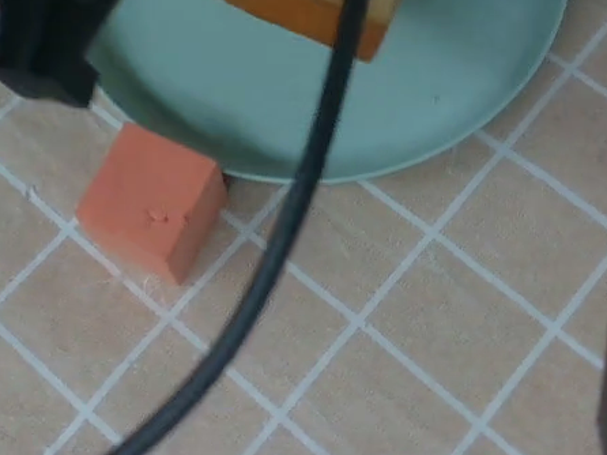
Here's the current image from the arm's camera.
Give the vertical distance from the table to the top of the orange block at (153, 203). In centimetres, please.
roughly 3.2 centimeters
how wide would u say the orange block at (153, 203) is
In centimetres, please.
roughly 4.1 centimeters
